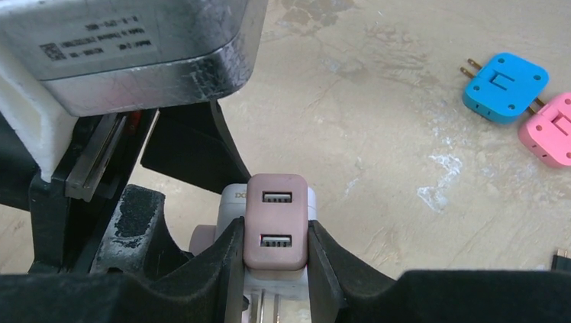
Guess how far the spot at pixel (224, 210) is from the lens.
19 cm

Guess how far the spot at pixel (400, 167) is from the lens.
33 cm

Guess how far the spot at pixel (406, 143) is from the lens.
34 cm

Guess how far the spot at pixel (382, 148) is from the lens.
34 cm

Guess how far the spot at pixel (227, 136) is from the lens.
18 cm

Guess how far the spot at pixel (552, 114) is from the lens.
32 cm

